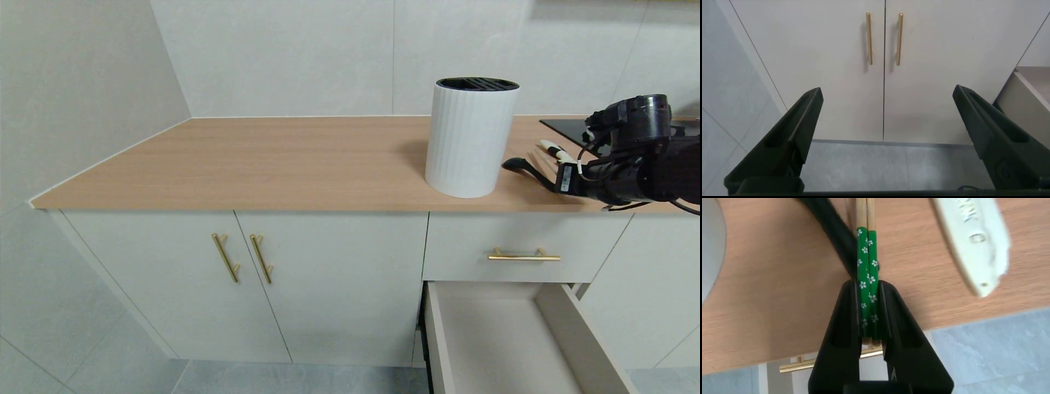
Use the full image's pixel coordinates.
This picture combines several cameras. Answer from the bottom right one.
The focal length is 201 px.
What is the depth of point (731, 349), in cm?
15.1
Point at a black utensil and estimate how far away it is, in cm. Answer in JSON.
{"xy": [819, 213], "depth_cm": 16.6}
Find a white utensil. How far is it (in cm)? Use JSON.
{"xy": [970, 232], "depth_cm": 16.0}
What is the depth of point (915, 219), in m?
0.176
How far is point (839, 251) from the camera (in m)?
0.159
